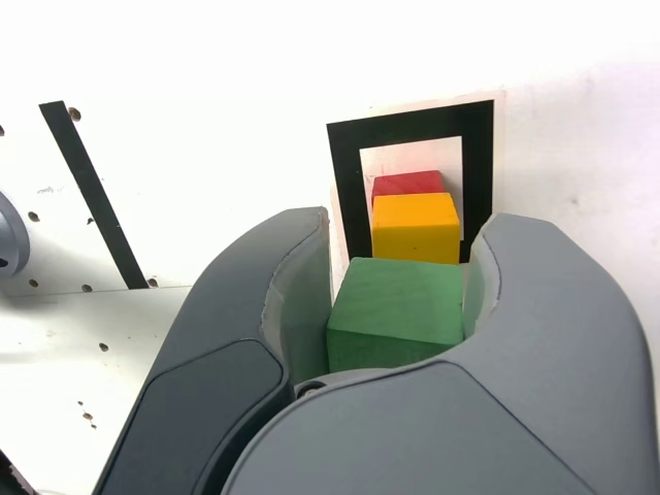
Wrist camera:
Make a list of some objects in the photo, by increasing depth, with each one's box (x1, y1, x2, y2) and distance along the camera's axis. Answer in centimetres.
1. yellow cube: [372, 193, 460, 264], 18.8 cm
2. red cube: [371, 170, 446, 205], 24.0 cm

